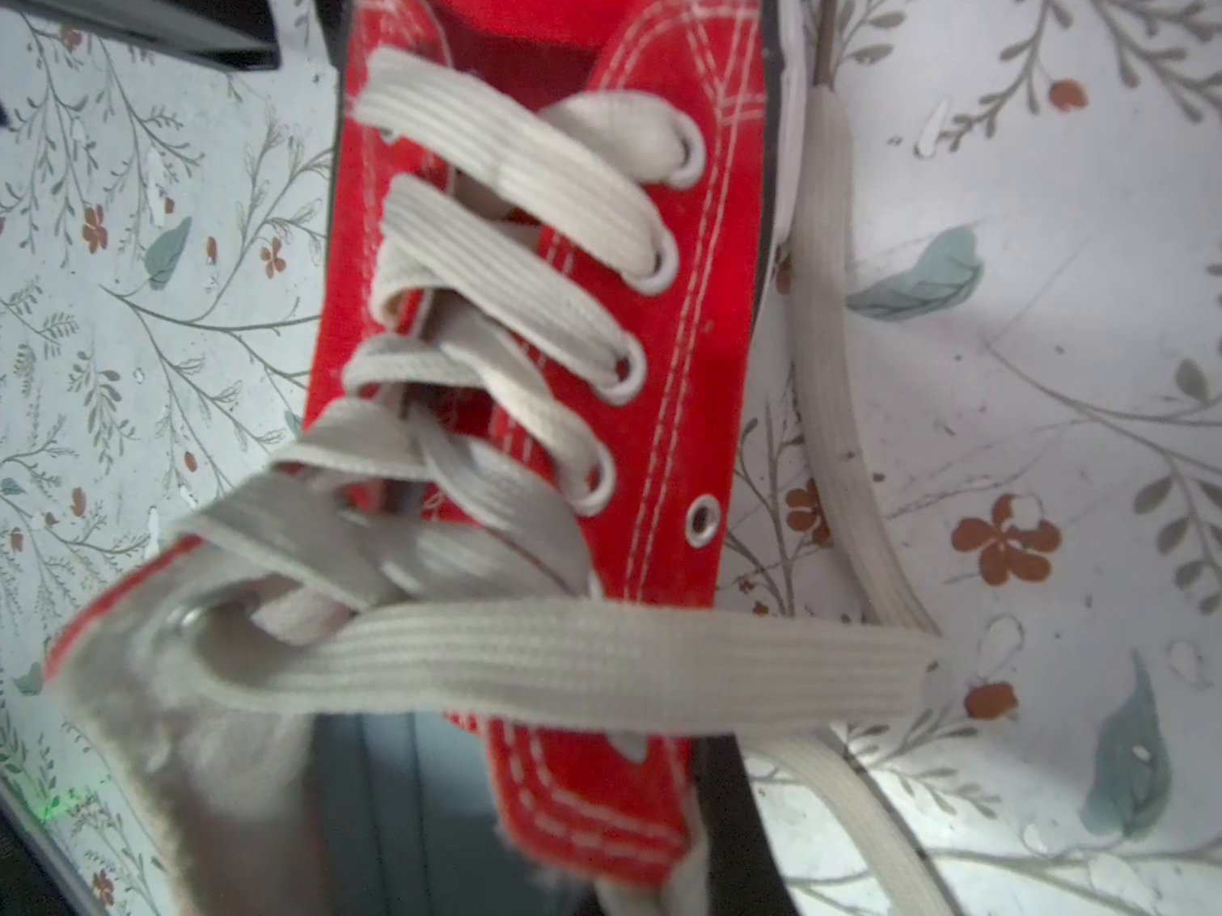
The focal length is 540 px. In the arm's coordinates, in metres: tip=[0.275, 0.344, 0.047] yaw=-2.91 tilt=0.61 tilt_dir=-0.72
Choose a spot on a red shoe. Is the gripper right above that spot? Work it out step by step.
Red shoe: pixel (571, 149)
Where the gripper would land: (739, 663)
Offset right in the picture ≈ -0.007 m
Offset up in the picture ≈ 0.085 m
Picture right, in the arm's axes = (cos(yaw), sin(yaw)) = (cos(-2.91), sin(-2.91)) = (-0.973, -0.230)
Picture up, in the arm's axes = (-sin(yaw), cos(yaw)) = (0.230, -0.973)
Move = offset right * picture right + offset up * picture up = -0.007 * (-0.973, -0.230) + 0.085 * (0.230, -0.973) = (0.026, -0.081) m
Goal = tip + move = (0.275, 0.344) + (0.026, -0.081) = (0.301, 0.263) m
Distance to move = sqrt(0.026^2 + (-0.081)^2) = 0.085 m
Lined up (within 0.02 m)? 0.085 >= 0.02, so no
